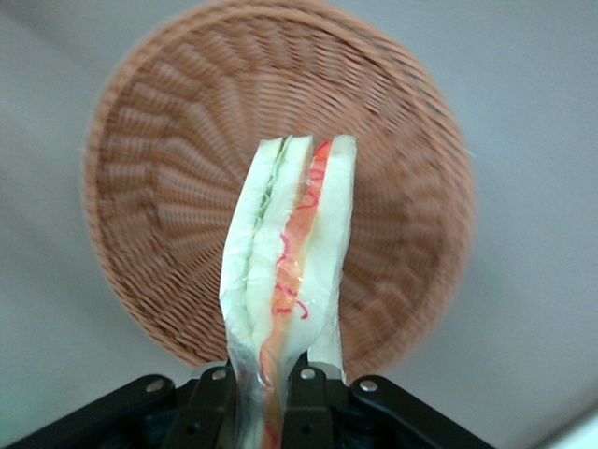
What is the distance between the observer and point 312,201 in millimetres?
161

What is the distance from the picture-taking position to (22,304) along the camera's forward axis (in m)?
0.405

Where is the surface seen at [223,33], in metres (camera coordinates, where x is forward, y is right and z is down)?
(0.245, -0.053, -0.134)

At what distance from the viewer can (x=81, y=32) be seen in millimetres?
312

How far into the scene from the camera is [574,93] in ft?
0.830

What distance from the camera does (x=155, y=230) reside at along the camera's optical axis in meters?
0.327

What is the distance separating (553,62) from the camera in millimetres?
251

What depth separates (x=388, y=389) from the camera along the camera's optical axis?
107mm

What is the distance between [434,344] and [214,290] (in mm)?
204

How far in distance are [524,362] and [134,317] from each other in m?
0.336

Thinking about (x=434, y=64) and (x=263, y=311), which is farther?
(x=434, y=64)

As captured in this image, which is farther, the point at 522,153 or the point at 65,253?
the point at 65,253

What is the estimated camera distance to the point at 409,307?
26.3 cm

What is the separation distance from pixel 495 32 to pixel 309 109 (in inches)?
5.53

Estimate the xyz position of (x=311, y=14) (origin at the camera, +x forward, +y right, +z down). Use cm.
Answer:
(22.2, 0.6, -13.2)

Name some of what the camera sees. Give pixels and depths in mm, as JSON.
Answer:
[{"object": "sandwich", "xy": [285, 271], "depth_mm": 143}]

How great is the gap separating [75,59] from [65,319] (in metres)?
0.269

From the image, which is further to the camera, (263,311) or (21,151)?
(21,151)
